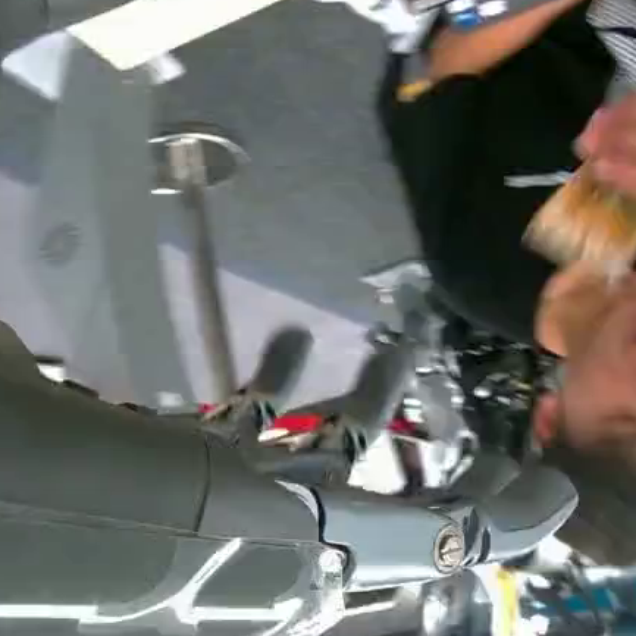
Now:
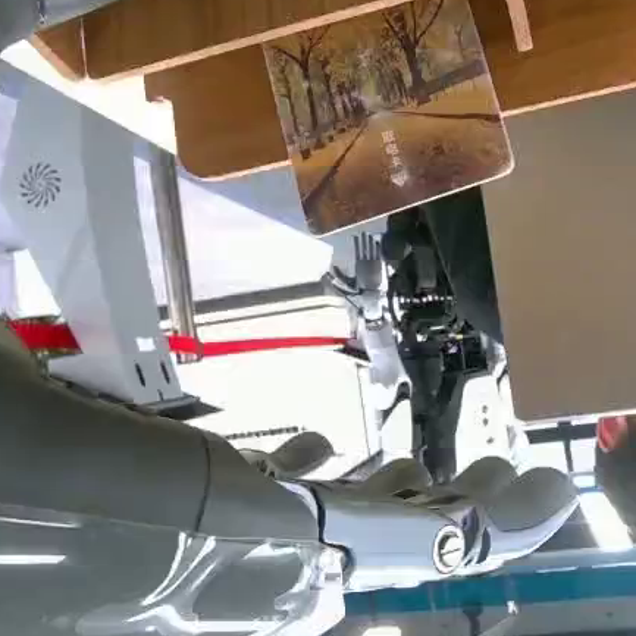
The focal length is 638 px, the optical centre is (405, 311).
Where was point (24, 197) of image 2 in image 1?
[44, 259]
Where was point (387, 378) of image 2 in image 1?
[445, 433]
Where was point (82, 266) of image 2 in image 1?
[100, 319]
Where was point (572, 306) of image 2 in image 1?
out of view
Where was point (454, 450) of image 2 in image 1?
hidden
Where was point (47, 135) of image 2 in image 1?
[66, 196]
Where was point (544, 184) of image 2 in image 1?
out of view
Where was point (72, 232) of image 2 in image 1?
[89, 286]
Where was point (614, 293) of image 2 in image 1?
out of view
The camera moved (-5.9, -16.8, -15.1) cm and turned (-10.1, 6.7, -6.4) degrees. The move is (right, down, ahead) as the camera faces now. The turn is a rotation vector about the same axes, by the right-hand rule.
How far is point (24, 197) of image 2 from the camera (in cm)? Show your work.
In image 1: (44, 259)
Lens distortion: small
With the camera's turn undone = (44, 259) rotated by (10.1, -6.7, 6.4) degrees = (-63, 84)
Parallax in y = 84 - 197 = -113 px
Pixels from centre = 84 - 311 = -227 px
Depth = (focal length * move down - pixels from centre * move ahead) / parallax = (638 * (-16.8) - (-227) * (-15.1)) / (-113) = (-10718.4 - 3427.7) / (-113) = -14146.1 / (-113) = 125.2 cm
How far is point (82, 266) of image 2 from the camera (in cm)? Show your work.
In image 1: (100, 319)
Lens distortion: small
With the camera's turn undone = (100, 319) rotated by (10.1, -6.7, 6.4) degrees = (3, 161)
Parallax in y = 161 - 266 = -105 px
Pixels from centre = 161 - 311 = -150 px
Depth = (focal length * move down - pixels from centre * move ahead) / parallax = (638 * (-16.8) - (-150) * (-15.1)) / (-105) = (-10718.4 - 2265) / (-105) = -12983.4 / (-105) = 123.7 cm
